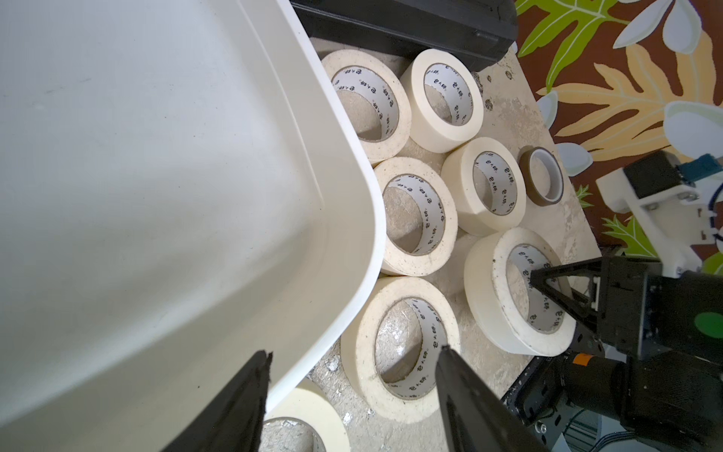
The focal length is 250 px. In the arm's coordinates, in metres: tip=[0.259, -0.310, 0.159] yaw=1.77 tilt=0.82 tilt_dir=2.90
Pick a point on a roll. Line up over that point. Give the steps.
Roll: pixel (405, 400)
Where the gripper would land: (318, 340)
Offset right in the picture ≈ 0.095 m
Offset up in the picture ≈ -0.060 m
Picture right, in the arm's axes = (cos(yaw), sin(yaw)) = (cos(1.77), sin(1.77)) = (-0.198, 0.980)
Picture up, in the arm's axes = (-sin(yaw), cos(yaw)) = (-0.980, -0.198)
Move = offset right * picture right + offset up * picture up = 0.095 * (-0.198, 0.980) + (-0.060) * (-0.980, -0.198) = (0.040, 0.105) m
Goal = tip + move = (0.259, -0.310) + (0.040, 0.105) = (0.299, -0.205) m
Length of the move = sqrt(0.040^2 + 0.105^2) = 0.112 m
Already lined up (within 0.02 m)? 0.112 >= 0.02, so no
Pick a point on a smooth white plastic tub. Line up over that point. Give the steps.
Smooth white plastic tub: pixel (192, 208)
Where the gripper would land: (318, 340)
Offset right in the picture ≈ -0.086 m
Offset up in the picture ≈ 0.089 m
Picture right, in the arm's axes = (cos(yaw), sin(yaw)) = (cos(1.77), sin(1.77)) = (-0.198, 0.980)
Picture up, in the arm's axes = (-sin(yaw), cos(yaw)) = (-0.980, -0.198)
Move = offset right * picture right + offset up * picture up = -0.086 * (-0.198, 0.980) + 0.089 * (-0.980, -0.198) = (-0.070, -0.102) m
Goal = tip + move = (0.259, -0.310) + (-0.070, -0.102) = (0.189, -0.412) m
Length of the move = sqrt((-0.070)^2 + (-0.102)^2) = 0.124 m
Already lined up (within 0.02 m)? 0.124 >= 0.02, so no
